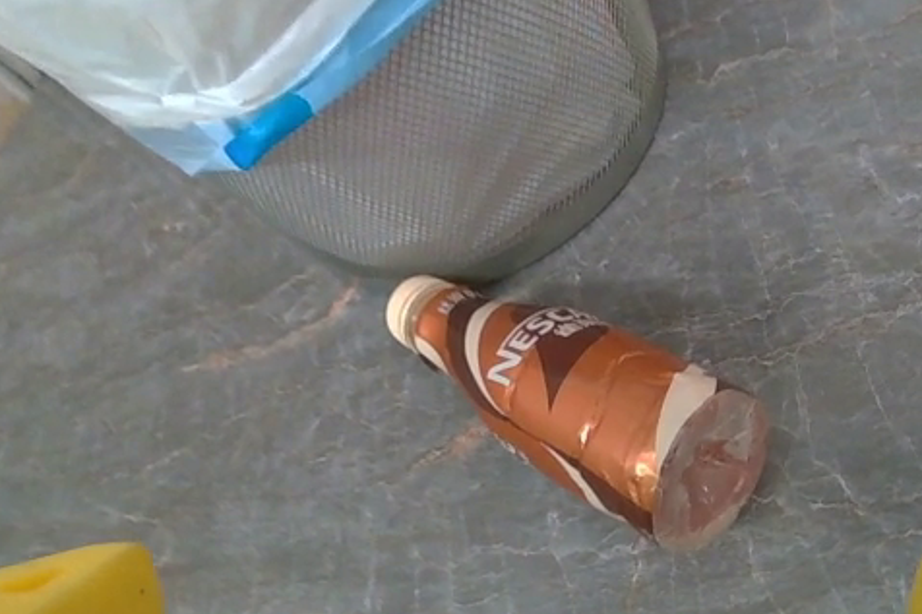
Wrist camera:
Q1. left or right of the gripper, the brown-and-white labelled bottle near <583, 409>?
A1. right

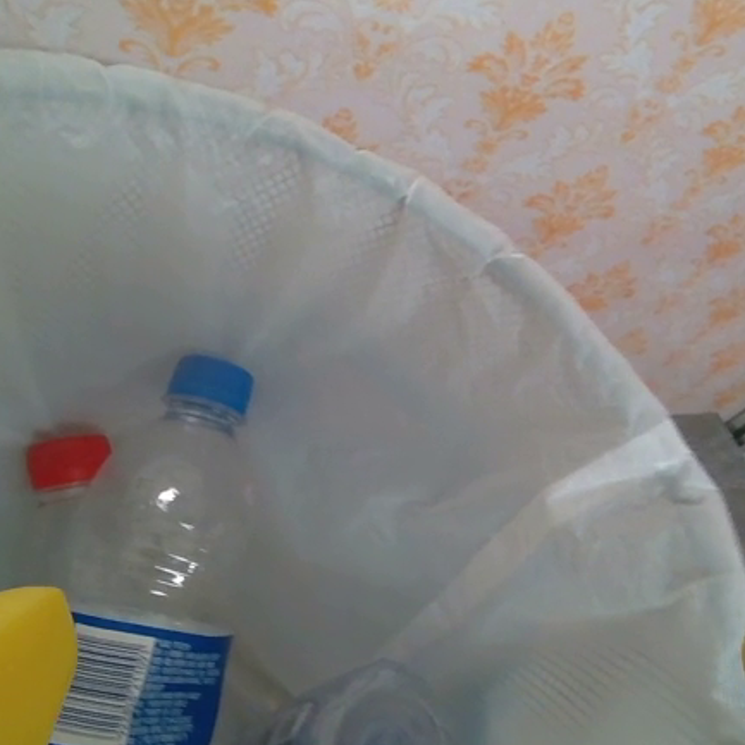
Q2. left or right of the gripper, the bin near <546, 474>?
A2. right

